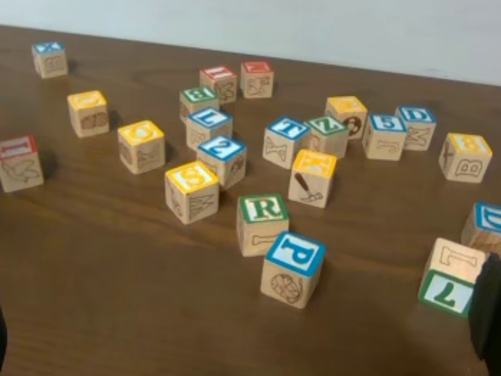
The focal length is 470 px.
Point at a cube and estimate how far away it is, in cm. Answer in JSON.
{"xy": [293, 259], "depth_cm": 27.7}
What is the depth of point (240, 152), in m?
0.368
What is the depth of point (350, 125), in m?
0.436
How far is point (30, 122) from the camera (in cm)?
44.8
